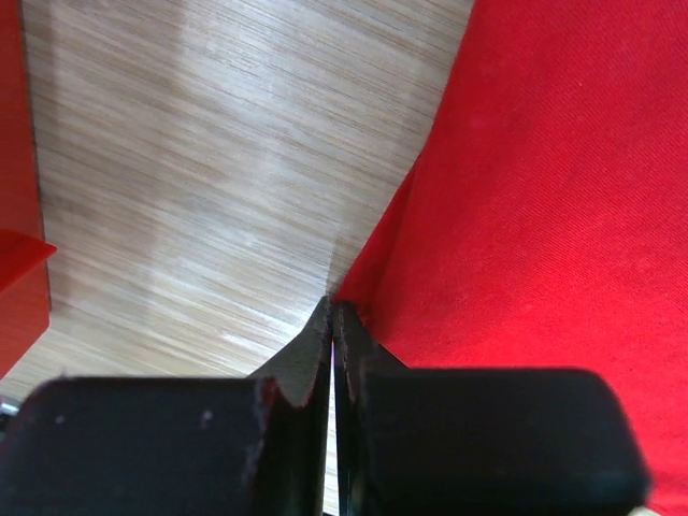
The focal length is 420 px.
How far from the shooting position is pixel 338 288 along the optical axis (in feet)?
0.484

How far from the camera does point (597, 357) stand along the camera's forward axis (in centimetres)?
14.3

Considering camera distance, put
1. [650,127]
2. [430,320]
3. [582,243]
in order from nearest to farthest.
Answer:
[650,127] < [582,243] < [430,320]

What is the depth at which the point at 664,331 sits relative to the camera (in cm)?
13.1

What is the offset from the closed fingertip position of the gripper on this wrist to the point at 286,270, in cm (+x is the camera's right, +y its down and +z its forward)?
(-1.7, -1.5, -0.3)

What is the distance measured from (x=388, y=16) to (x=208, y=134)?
59 mm

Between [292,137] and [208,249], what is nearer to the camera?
[292,137]

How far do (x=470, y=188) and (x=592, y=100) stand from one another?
0.110ft

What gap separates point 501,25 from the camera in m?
0.090

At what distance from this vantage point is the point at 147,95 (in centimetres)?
11.8

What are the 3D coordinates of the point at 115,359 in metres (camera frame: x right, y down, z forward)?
(-0.107, 0.046, 0.195)

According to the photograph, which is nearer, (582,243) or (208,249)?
(582,243)

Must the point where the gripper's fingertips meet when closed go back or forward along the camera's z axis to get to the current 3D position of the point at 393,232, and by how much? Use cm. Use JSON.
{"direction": "back", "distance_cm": 2.1}

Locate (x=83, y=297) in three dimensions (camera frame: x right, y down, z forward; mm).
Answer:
(-109, 15, 173)

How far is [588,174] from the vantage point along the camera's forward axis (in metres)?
0.106

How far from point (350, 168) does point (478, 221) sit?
3.9 cm

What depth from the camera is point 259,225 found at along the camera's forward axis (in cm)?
13.7

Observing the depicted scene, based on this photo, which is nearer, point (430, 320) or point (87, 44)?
point (87, 44)

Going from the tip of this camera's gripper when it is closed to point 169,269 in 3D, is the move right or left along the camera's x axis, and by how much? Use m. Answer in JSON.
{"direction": "left", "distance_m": 0.062}

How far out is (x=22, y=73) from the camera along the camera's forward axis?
117 millimetres

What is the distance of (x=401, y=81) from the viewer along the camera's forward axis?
0.105 m

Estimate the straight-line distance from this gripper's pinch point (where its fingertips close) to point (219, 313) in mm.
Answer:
48

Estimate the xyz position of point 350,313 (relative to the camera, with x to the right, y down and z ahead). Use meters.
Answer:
(0.002, 0.017, 0.136)

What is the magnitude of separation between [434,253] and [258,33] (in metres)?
0.076

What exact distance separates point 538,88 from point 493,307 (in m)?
0.068

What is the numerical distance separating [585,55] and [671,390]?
0.395 ft

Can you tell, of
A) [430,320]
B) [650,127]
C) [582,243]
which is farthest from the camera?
[430,320]
